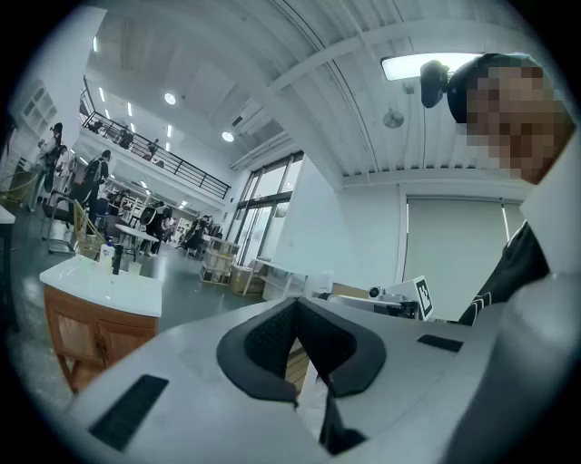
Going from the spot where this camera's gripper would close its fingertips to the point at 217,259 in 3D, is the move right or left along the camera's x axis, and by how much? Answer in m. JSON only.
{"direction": "left", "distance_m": 1.475}

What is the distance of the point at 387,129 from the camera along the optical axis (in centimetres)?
120.8

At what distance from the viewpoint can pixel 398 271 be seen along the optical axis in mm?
1485

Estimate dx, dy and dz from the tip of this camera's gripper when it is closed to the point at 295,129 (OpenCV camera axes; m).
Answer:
(0.028, -1.262, 1.294)

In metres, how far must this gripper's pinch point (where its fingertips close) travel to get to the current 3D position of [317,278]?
2.21

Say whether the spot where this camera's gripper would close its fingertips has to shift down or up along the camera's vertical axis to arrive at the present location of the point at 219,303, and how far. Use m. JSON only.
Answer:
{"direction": "down", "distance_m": 0.982}

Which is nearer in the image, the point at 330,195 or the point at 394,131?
the point at 394,131

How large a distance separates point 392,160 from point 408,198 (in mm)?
625

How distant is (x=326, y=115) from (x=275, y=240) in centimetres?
293.1

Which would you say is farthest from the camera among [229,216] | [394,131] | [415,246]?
[229,216]

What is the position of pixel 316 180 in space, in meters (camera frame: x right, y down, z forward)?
(0.533, -1.122, 2.930)

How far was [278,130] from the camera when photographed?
14.246 feet

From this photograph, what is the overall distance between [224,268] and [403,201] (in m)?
3.35

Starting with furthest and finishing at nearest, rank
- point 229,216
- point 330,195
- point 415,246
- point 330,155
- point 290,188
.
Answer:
point 229,216
point 290,188
point 330,195
point 330,155
point 415,246

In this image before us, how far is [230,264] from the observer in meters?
2.63

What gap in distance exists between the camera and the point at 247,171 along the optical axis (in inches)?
236.39

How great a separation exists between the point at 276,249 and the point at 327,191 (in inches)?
64.32

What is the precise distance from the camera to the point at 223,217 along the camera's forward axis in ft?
18.32

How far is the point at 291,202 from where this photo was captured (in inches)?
125.26

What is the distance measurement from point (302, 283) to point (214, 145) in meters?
7.06

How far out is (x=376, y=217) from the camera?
6.255ft

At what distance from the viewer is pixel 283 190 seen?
4103 mm

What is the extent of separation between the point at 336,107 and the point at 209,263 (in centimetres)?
312.0

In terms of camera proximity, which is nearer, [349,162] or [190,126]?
[349,162]

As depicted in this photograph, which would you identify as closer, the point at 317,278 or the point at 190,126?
the point at 317,278

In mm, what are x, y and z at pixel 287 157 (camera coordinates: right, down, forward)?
(-188, -2721, 4685)

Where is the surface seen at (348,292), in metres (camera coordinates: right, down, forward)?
(0.789, 0.872, 1.773)
